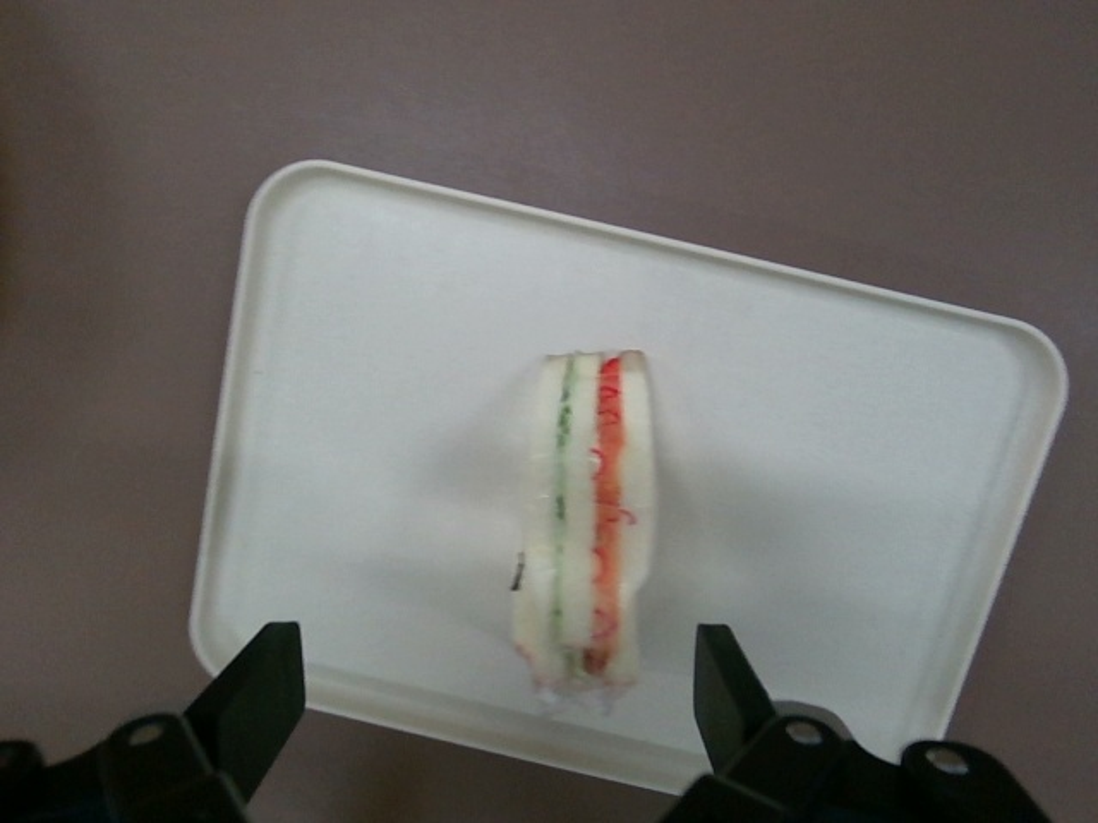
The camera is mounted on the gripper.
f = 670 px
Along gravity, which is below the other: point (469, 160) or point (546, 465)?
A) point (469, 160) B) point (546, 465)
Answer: A
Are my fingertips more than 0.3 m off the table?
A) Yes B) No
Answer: B
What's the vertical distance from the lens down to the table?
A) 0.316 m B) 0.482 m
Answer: A
